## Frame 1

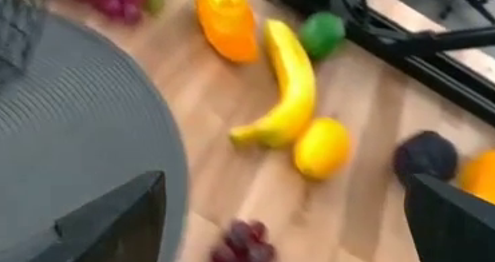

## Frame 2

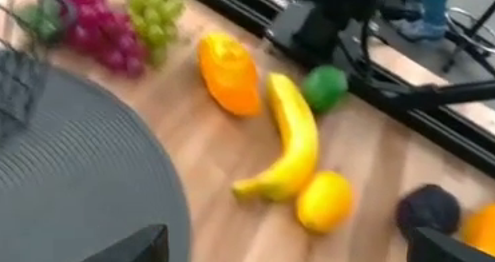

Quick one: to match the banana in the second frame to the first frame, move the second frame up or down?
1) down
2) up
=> 2) up
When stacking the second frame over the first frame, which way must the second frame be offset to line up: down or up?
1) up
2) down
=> 1) up
